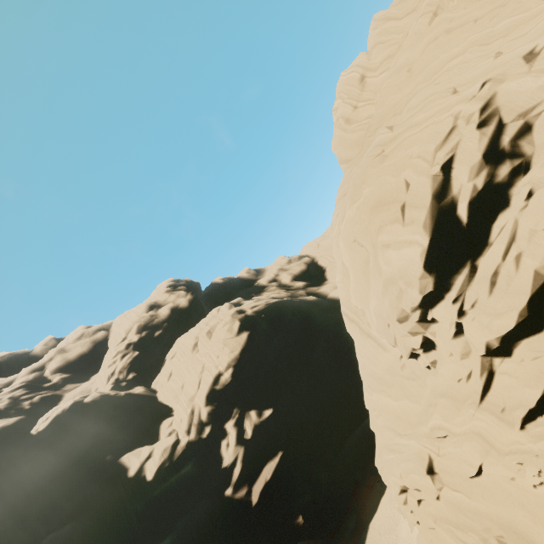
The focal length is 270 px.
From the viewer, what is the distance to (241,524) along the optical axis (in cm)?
3603

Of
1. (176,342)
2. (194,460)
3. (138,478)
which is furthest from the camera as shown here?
(176,342)

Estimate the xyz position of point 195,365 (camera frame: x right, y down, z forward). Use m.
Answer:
(-14.89, 18.18, 52.66)

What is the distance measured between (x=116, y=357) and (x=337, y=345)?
4939 centimetres

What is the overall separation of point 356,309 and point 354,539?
34.8 m

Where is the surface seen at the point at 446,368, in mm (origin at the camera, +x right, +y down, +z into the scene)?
(10466, 5780, 16297)

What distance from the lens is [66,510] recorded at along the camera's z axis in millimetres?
40438

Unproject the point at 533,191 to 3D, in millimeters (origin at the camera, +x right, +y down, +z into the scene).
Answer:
(11847, -3641, 12328)

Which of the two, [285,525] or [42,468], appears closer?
[285,525]

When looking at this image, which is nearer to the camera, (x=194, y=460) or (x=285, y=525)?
(x=285, y=525)

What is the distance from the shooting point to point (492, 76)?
12.9m

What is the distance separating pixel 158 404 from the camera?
172 ft

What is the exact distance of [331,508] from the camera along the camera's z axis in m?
38.4

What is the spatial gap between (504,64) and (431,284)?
11.0 meters

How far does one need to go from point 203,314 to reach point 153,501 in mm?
42372

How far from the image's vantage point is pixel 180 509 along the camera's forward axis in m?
38.6

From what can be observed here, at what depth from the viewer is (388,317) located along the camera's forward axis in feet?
55.8

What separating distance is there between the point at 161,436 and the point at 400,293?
4910 centimetres

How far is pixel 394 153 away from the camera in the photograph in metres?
15.7

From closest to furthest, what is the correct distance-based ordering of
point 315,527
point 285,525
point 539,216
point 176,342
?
point 539,216 → point 285,525 → point 315,527 → point 176,342

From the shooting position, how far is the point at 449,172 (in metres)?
13.7

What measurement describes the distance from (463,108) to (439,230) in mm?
5803

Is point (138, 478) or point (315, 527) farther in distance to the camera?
point (138, 478)
